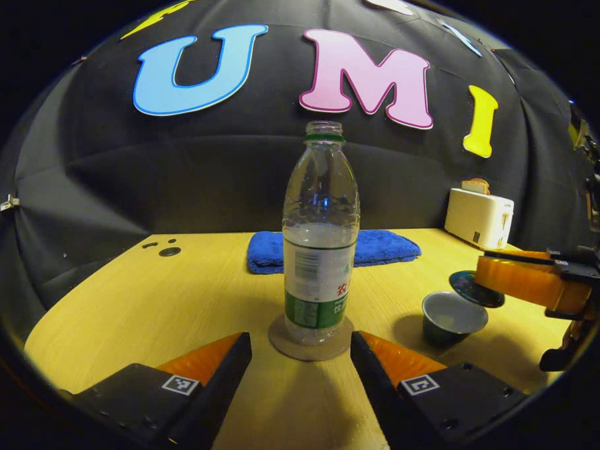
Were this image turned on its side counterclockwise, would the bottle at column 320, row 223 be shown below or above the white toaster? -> Below.
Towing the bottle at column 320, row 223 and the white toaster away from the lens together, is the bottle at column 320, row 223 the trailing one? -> Yes.
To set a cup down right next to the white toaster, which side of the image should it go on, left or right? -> Right.
